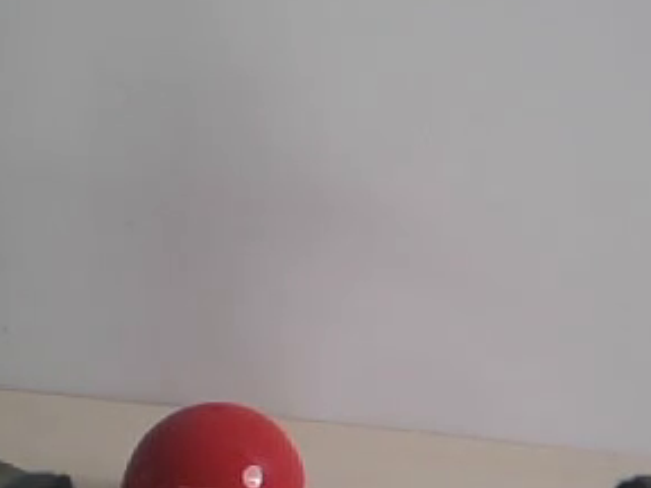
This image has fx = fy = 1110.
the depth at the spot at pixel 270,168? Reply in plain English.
I'd say 26.9 inches.
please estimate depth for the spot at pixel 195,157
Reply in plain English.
The spot at pixel 195,157 sits about 27.3 inches away.
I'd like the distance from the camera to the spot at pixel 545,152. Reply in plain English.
The camera is 25.4 inches from the spot at pixel 545,152.
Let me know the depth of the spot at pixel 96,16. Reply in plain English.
Close to 26.7 inches.
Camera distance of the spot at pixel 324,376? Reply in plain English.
Looks like 28.3 inches.
